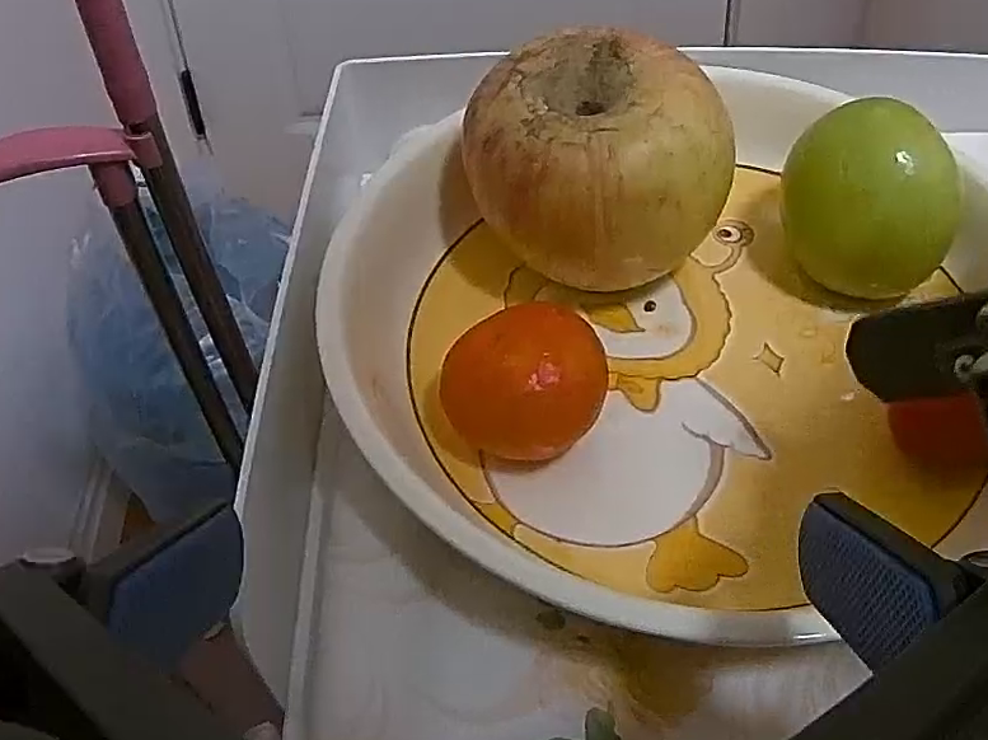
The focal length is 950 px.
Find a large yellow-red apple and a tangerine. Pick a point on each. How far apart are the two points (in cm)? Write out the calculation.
Large yellow-red apple: at (599, 174), depth ≈ 23.0 cm
Tangerine: at (520, 378), depth ≈ 21.1 cm
Offset across the image ≈ 5.2 cm
Depth offset = 23.0 − 21.1 = 1.9 cm
Distance = √(offset across the image² + depth offset²) = √(5.2² + 1.9²) = 5.5 cm
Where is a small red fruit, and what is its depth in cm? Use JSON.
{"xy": [936, 430], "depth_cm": 21.3}
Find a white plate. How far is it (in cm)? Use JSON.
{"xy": [355, 406], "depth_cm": 20.4}
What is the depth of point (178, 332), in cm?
53.7
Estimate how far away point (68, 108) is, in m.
1.039
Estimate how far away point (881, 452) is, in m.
0.229
